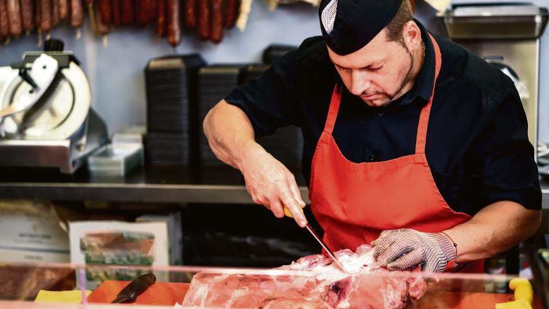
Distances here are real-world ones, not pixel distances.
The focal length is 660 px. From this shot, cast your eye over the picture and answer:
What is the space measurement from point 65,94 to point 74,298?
2151 mm

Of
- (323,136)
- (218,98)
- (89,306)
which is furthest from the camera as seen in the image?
(218,98)

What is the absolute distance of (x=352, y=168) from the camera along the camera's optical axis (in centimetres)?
214

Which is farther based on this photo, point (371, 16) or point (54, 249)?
point (54, 249)

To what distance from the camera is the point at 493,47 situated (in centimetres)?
345

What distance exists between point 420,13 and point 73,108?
2077 millimetres

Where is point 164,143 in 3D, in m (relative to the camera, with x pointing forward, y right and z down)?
(3.81, -0.64, -0.07)

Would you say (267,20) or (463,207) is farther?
(267,20)

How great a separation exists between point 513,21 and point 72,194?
7.90 feet

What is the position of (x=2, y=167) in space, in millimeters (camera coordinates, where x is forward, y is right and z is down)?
(3554, -1468, 68)

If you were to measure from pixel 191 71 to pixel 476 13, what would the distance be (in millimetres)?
1580

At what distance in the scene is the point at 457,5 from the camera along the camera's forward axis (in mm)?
3607

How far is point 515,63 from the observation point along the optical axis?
345 cm

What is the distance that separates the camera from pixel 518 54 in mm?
3434

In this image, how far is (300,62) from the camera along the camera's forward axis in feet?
7.85

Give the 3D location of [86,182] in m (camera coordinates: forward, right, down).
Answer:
(3.40, -0.97, 0.15)

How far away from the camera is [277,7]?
4046 mm

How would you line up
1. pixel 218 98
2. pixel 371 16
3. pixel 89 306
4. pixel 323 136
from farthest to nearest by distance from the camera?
1. pixel 218 98
2. pixel 323 136
3. pixel 371 16
4. pixel 89 306

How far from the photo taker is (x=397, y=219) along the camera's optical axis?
2061 mm

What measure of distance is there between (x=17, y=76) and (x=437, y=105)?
2.37 m

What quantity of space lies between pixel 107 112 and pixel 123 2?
2.53 feet

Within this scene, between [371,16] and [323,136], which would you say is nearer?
[371,16]

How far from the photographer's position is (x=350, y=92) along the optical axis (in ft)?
6.74
